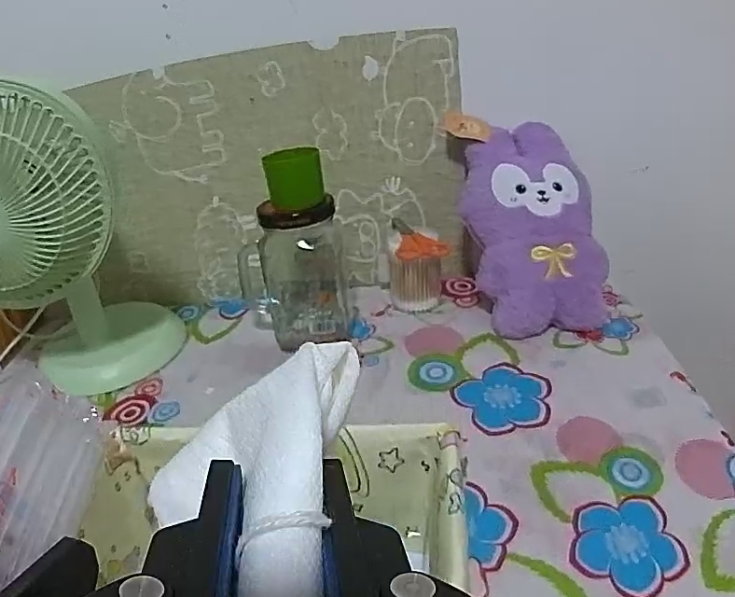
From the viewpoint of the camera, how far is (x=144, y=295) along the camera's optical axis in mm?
673

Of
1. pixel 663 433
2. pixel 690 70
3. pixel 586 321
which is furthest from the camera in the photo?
pixel 690 70

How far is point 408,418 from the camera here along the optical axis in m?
0.45

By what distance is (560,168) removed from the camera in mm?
554

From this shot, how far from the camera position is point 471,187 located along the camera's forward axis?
1.856 feet

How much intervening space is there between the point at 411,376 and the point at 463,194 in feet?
0.66

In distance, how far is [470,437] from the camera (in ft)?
1.38

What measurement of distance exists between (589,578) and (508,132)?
450 millimetres

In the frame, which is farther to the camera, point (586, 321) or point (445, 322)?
point (445, 322)

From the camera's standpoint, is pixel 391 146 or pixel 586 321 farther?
pixel 391 146

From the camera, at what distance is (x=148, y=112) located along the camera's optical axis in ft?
1.89

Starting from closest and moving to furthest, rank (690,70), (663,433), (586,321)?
(663,433) < (586,321) < (690,70)

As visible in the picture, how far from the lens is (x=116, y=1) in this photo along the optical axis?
0.52 metres

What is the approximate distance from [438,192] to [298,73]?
20.0 cm

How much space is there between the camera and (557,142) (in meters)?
0.58

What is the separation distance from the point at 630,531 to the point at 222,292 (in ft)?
1.71

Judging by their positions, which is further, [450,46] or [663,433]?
[450,46]

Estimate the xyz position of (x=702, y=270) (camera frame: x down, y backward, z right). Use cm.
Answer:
(-4.4, -68.3, 45.8)

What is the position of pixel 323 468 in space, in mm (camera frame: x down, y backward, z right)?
(33, -108, -8)

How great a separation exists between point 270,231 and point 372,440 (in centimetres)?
27.0

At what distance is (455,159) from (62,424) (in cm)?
54.9

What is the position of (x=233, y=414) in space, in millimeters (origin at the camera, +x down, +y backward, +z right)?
(28, -132, -31)

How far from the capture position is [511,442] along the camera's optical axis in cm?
40.8
